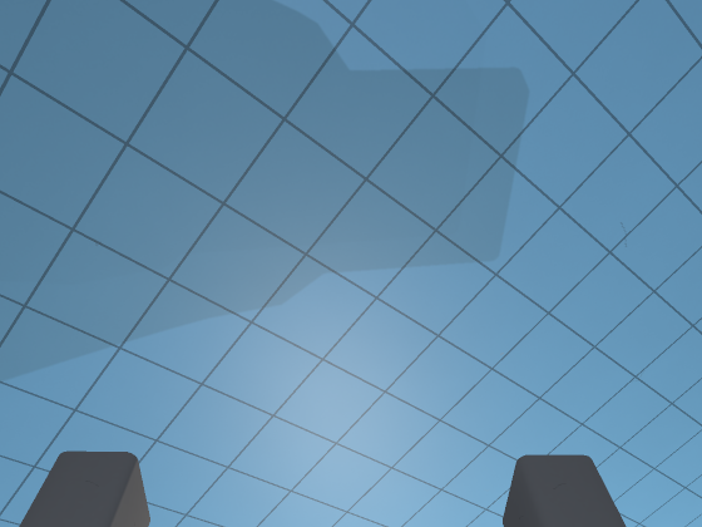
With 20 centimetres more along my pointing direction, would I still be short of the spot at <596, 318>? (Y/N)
N

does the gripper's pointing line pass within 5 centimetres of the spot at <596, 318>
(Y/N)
N

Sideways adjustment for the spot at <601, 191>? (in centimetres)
right 9 centimetres

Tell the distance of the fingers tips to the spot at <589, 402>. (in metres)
0.20 metres

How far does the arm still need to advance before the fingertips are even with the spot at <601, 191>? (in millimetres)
125 millimetres

